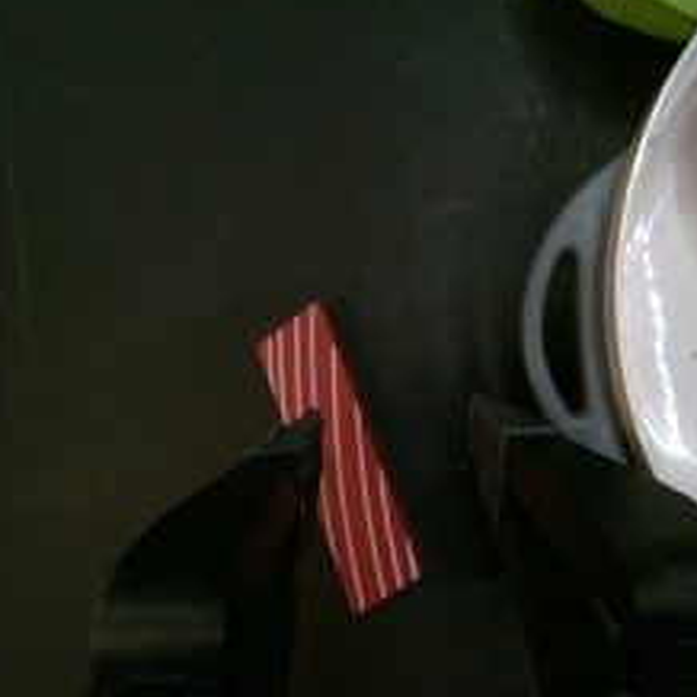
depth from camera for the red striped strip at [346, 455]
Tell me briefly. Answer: About 16.6 cm from the camera.
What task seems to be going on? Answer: The gripper seems to be about to pick up the red striped piece.
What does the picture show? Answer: It shows a gripper over a dark surface with a red, white-striped piece and part of a gray, handled pot or dish.
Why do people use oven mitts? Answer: They protect hands from burns when holding hot cookware.
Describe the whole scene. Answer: A flat red piece with white stripes lies on a dark surface, with two dark gripper fingers reaching in from the bottom. At the right is part of a gray pot or dish with a loop handle and a pale, shiny interior. A bit of something green shows in the top right corner.
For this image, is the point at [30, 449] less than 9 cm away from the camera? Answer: no
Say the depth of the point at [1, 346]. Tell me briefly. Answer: Around 20.4 cm.
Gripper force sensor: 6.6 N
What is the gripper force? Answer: The gripper force is 6.6 N.
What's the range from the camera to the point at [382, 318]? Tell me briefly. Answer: 17.2 cm or so.
